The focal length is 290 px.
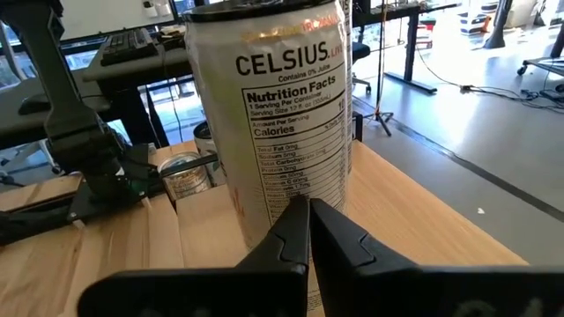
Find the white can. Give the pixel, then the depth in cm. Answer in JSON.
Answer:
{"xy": [278, 123], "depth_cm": 9.8}

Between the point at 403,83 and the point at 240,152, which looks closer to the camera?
the point at 240,152

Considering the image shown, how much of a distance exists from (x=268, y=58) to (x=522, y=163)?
7.400 ft

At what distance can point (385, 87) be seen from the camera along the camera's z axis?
3085 mm

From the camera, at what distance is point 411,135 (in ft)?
7.337

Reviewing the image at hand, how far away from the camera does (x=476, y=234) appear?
192 millimetres

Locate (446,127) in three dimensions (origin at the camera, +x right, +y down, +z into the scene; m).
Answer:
(1.261, -0.245, 2.262)

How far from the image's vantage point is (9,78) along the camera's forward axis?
2269 mm

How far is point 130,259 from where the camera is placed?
401 millimetres

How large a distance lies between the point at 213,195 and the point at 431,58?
13.222ft

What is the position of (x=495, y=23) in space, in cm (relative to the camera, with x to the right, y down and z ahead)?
(249.9, -162.1, 340.4)

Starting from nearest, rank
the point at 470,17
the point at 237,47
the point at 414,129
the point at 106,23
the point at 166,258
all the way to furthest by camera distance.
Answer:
the point at 237,47 → the point at 166,258 → the point at 414,129 → the point at 106,23 → the point at 470,17

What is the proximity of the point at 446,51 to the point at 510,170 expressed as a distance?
8.231ft

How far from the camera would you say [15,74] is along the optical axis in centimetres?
219.4

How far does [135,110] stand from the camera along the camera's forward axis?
0.842 meters

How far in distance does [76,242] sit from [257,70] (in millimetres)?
502

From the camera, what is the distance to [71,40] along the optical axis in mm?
2571
